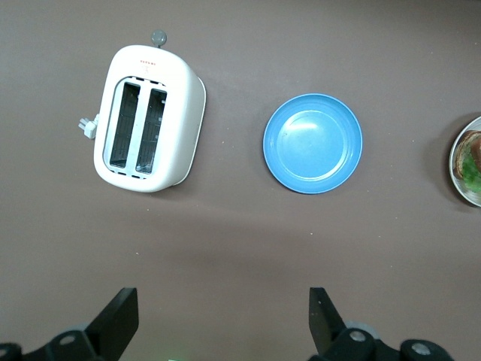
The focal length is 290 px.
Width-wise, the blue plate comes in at 196 millimeters.
